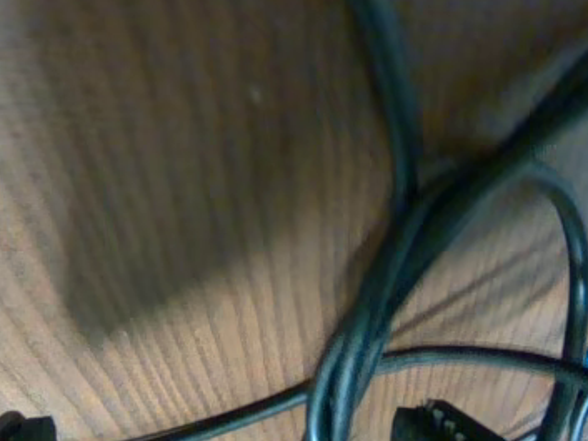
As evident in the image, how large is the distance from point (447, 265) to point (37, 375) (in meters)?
0.096

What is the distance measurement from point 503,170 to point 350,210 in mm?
30

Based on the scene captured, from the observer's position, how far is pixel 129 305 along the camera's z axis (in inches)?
4.06

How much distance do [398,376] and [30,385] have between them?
10.6cm

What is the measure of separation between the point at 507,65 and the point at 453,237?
1.38 inches

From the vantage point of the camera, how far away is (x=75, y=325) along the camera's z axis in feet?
0.333

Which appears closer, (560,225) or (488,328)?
(560,225)

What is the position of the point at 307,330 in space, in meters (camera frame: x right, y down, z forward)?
(0.003, 0.027, 0.133)

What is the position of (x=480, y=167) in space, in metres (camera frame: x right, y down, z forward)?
(0.035, -0.010, 0.111)

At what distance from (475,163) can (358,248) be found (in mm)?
28

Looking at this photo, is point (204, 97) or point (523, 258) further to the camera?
point (523, 258)

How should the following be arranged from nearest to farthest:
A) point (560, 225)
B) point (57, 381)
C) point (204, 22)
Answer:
point (204, 22) < point (57, 381) < point (560, 225)

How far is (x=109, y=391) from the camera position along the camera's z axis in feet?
0.399

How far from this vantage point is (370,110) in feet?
0.301

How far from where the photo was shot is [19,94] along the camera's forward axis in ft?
0.219

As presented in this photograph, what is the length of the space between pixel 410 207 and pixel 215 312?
45mm

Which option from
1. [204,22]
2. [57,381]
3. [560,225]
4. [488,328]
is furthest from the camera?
[488,328]

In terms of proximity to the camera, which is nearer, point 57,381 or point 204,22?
point 204,22

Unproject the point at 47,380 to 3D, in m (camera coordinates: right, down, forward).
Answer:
(-0.054, 0.035, 0.110)

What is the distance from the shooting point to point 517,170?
11.2cm

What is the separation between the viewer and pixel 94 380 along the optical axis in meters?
0.117

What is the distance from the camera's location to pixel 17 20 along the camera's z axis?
0.061m

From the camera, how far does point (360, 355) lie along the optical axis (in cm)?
12.8
